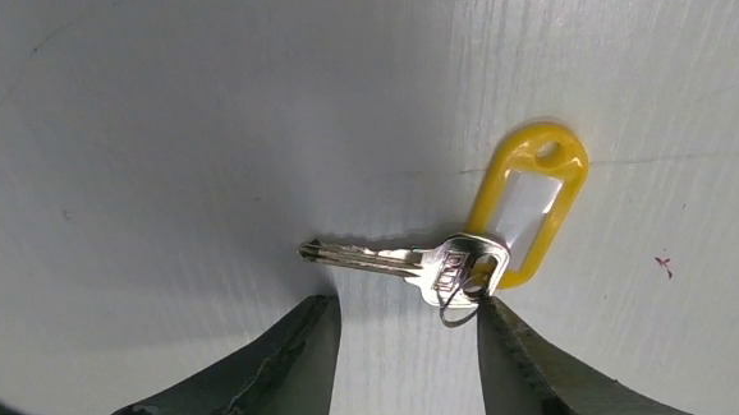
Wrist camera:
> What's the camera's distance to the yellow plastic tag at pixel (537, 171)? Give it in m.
0.133 m
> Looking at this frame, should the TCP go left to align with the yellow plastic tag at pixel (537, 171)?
no
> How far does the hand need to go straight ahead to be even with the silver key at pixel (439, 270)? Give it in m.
0.007 m
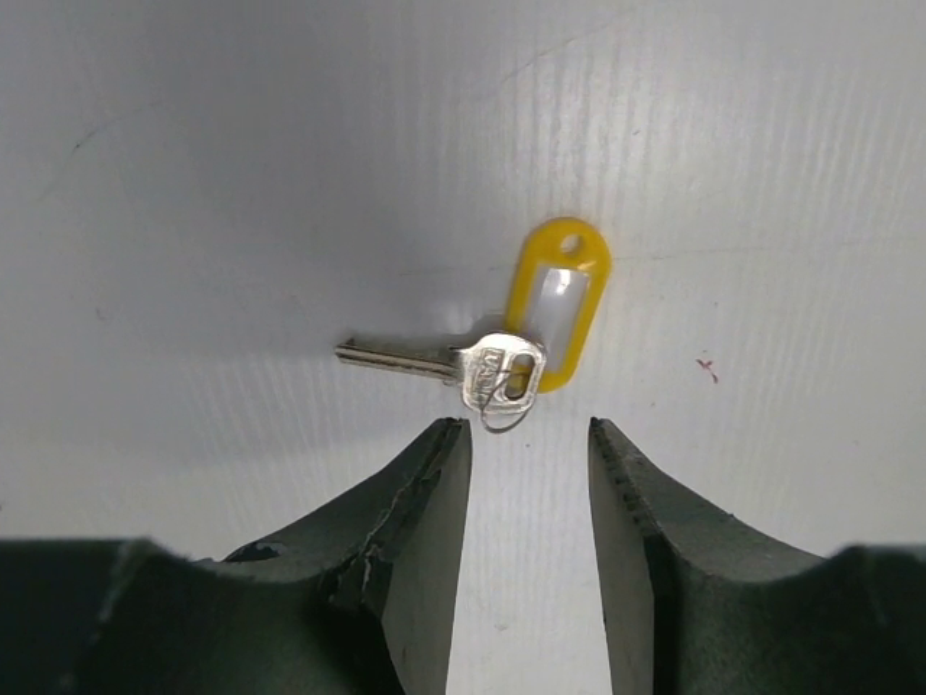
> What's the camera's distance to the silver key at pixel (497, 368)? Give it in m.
0.171 m
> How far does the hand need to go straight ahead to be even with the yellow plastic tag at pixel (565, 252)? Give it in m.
0.039 m
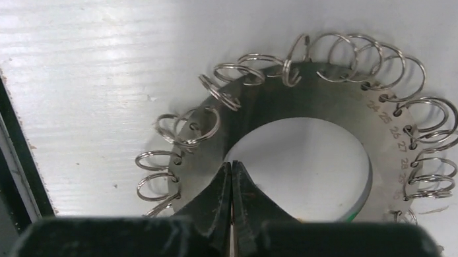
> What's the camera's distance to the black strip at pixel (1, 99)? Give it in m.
0.143 m
